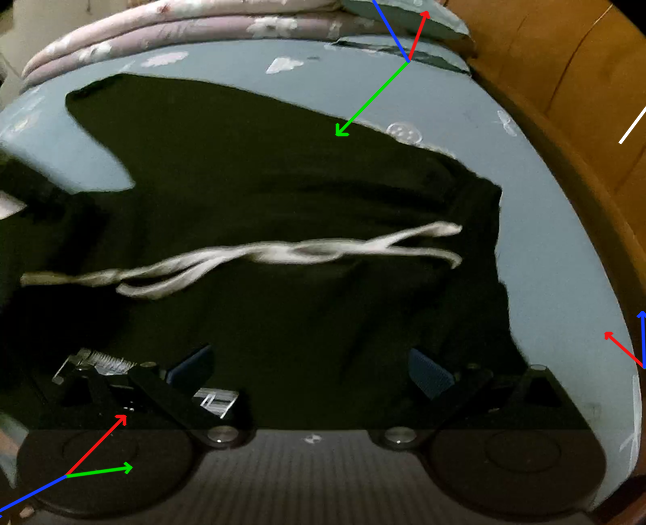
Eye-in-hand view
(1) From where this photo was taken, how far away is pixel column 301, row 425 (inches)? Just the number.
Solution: 6.4
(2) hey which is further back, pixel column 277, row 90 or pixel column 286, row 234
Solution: pixel column 277, row 90
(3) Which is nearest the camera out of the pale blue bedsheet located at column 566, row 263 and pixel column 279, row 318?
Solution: pixel column 279, row 318
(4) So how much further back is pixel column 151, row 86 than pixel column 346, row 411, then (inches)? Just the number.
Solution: 10.8
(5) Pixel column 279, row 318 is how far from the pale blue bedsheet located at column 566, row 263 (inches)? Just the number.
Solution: 12.9
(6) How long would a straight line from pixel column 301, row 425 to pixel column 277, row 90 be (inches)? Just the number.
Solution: 18.6
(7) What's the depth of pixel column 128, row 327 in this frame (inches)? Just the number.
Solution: 7.3
